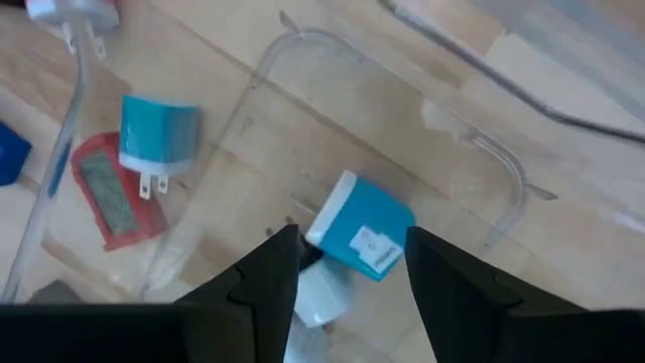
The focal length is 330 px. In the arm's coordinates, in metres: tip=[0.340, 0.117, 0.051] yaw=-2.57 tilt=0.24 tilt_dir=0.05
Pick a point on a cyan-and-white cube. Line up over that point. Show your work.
Cyan-and-white cube: pixel (360, 234)
Going straight down, the gripper lands at: (362, 214)
Error right in the picture ≈ 0.000 m
Error up in the picture ≈ -0.008 m
Picture right, in the arm's axes = (cos(yaw), sin(yaw)) = (cos(-2.57), sin(-2.57)) = (-0.841, -0.541)
Picture up, in the arm's axes = (-sin(yaw), cos(yaw)) = (0.541, -0.841)
Move = error right × picture right + error up × picture up = 0.000 × (-0.841, -0.541) + (-0.008) × (0.541, -0.841) = (-0.004, 0.007) m
Goal = tip + move = (0.340, 0.117) + (-0.004, 0.007) = (0.336, 0.124) m
Distance to move = √((-0.004)² + 0.007²) = 0.008 m
Already lined up (within 0.02 m)? 0.008 < 0.02, so yes
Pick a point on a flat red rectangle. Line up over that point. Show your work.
Flat red rectangle: pixel (109, 197)
Going straight down, the gripper lands at: (362, 214)
Error right in the picture ≈ -0.142 m
Error up in the picture ≈ -0.007 m, after correcting for the viewing angle (in raw pixels, the point is above the landing spot)
Picture right, in the arm's axes = (cos(yaw), sin(yaw)) = (cos(-2.57), sin(-2.57)) = (-0.841, -0.541)
Picture up, in the arm's axes = (-sin(yaw), cos(yaw)) = (0.541, -0.841)
Move = error right × picture right + error up × picture up = -0.142 × (-0.841, -0.541) + (-0.007) × (0.541, -0.841) = (0.116, 0.083) m
Goal = tip + move = (0.340, 0.117) + (0.116, 0.083) = (0.456, 0.200) m
Distance to move = √(0.116² + 0.083²) = 0.143 m
Already lined up (within 0.02 m)? 0.143 ≥ 0.02, so no
